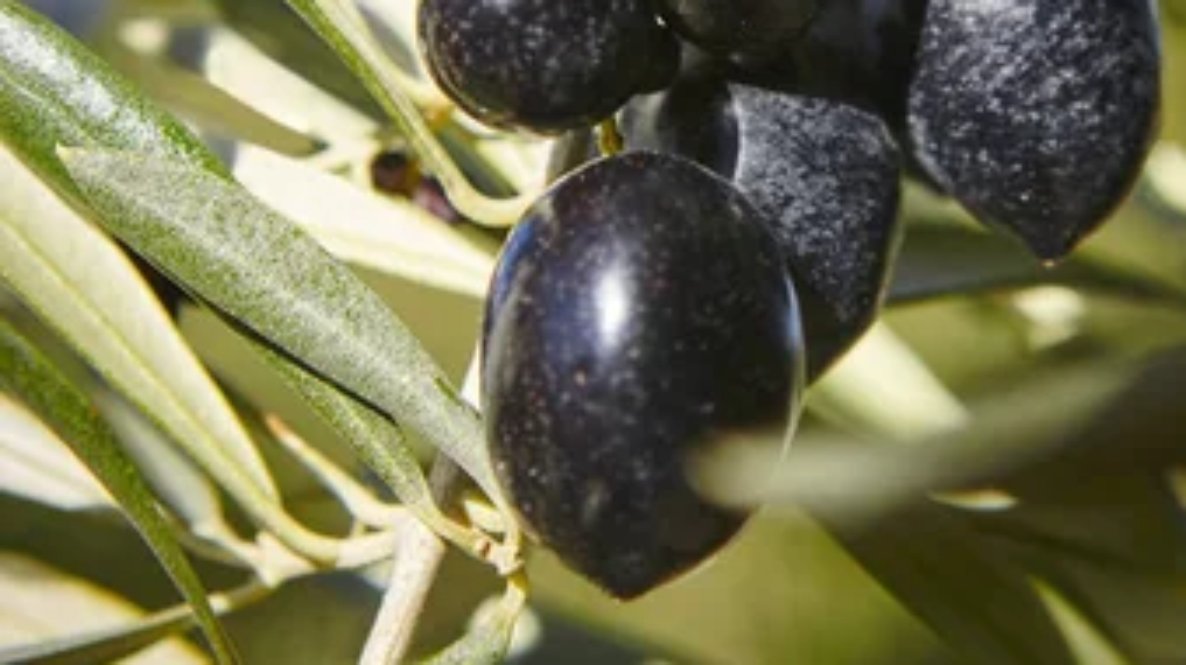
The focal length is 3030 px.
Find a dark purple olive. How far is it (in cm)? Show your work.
Pixel: (634, 362)
Opposite edges: (599, 586), (666, 155)
Size in the image = sqrt((666 - 599)^2 + (586 - 155)^2) = 436 px
True size ≈ 2.2 cm
Depth = focal length * true size / size in the image = 3030 * 2.2 / 436 = 15.3 cm
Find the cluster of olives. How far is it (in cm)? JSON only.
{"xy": [757, 92], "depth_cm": 17.2}
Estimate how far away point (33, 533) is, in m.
0.199
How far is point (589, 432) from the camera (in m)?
0.151
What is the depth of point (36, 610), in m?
0.197
